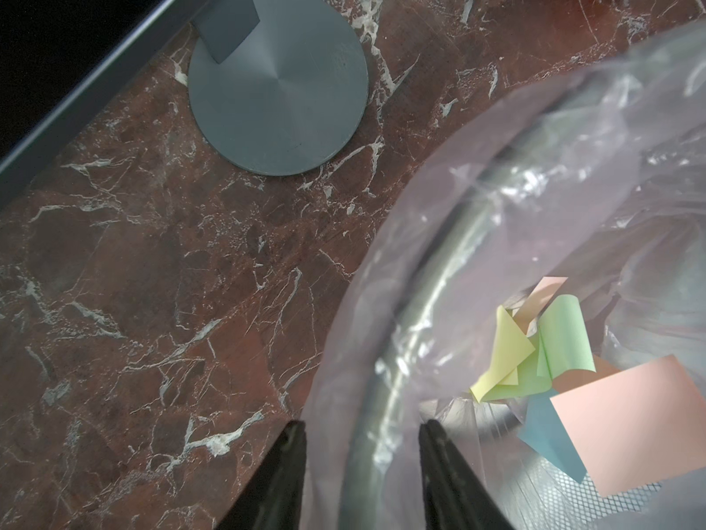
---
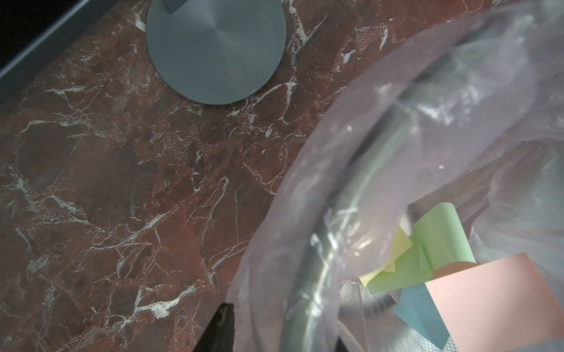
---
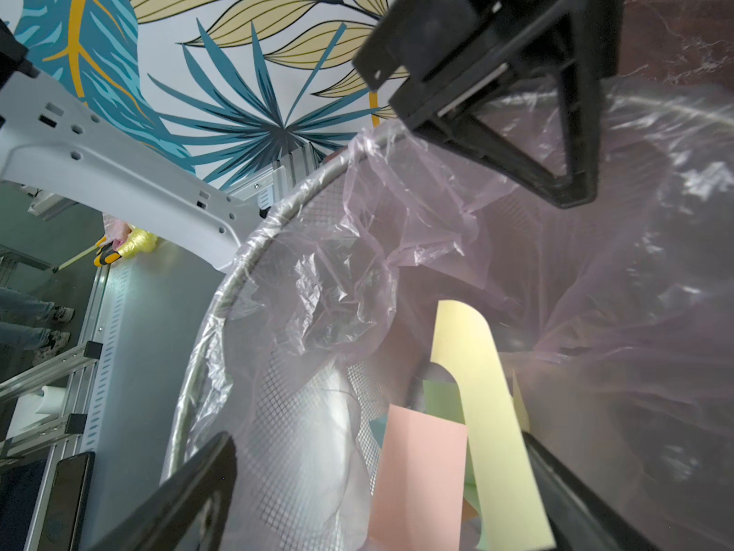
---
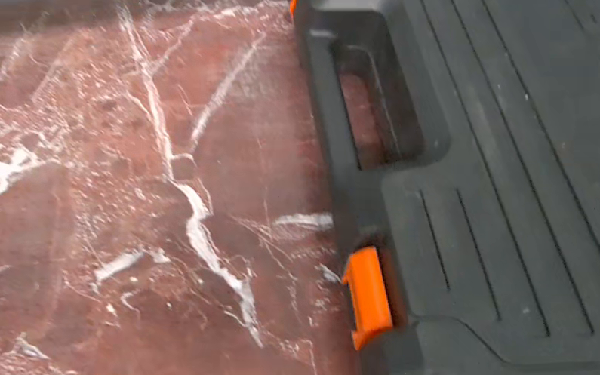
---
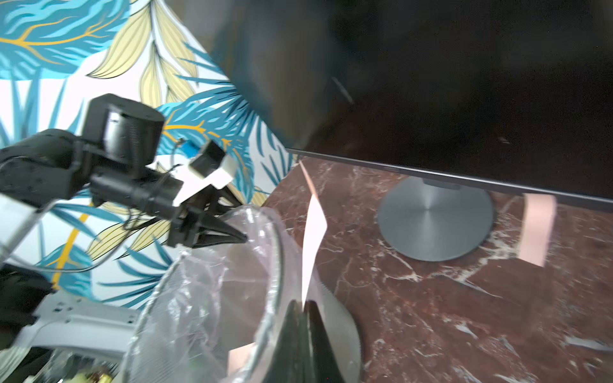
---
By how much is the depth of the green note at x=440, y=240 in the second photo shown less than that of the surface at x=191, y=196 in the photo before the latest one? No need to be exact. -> 5 in.
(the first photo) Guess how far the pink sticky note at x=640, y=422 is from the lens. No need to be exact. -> Approximately 7 in.
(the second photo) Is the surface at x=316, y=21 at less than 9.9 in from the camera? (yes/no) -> No.
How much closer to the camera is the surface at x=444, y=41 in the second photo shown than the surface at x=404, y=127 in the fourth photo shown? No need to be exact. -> 10 in.
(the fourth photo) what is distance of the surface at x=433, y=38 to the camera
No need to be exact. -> Approximately 13 in.
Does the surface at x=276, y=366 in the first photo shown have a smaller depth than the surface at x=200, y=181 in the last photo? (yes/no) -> No.
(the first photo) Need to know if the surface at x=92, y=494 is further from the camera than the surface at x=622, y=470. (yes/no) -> Yes.
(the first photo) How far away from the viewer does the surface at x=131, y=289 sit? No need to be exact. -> Approximately 13 in.
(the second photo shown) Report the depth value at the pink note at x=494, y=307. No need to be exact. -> Approximately 7 in.
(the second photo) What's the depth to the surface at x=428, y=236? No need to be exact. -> Approximately 9 in.
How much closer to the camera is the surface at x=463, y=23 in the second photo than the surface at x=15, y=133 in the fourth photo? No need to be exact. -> 11 in.
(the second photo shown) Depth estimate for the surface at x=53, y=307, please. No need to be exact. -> Approximately 11 in.
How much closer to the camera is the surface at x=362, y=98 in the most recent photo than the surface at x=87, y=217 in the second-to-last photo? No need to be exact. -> 3 in.
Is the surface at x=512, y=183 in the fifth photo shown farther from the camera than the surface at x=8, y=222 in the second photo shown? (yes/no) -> No.
